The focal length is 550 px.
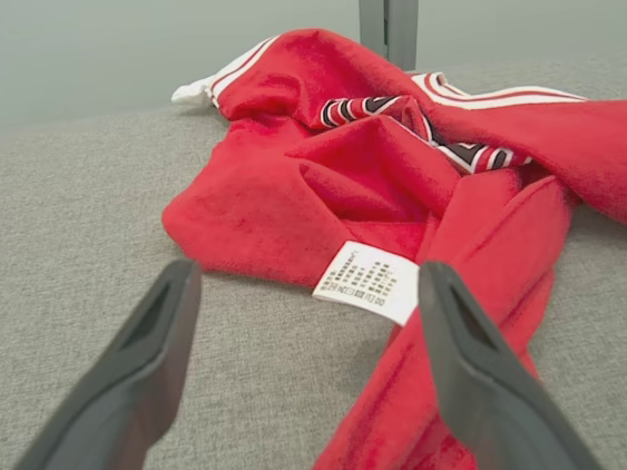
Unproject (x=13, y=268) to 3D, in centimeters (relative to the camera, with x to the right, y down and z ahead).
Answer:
(-14.6, 1.7, 25.9)

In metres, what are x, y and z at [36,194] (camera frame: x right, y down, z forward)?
(-0.164, -0.024, 0.316)

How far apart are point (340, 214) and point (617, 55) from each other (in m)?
0.303

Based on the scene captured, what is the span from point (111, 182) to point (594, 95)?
0.993 ft

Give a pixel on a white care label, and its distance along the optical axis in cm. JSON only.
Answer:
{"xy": [366, 281], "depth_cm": 16.7}

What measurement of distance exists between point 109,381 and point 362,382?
0.132 metres

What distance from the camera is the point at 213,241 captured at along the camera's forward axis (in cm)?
23.4

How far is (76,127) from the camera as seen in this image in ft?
1.307

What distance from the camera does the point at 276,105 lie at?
1.108 ft

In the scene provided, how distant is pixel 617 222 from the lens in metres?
0.246

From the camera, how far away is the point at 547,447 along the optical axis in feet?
0.225

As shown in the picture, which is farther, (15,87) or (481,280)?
(15,87)

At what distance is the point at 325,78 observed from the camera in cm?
33.9

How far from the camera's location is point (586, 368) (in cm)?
19.1

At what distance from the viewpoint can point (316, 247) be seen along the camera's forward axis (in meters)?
0.222

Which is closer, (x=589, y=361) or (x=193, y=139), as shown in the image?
(x=589, y=361)

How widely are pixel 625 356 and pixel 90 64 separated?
65.5cm

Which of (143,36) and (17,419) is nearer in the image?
(17,419)
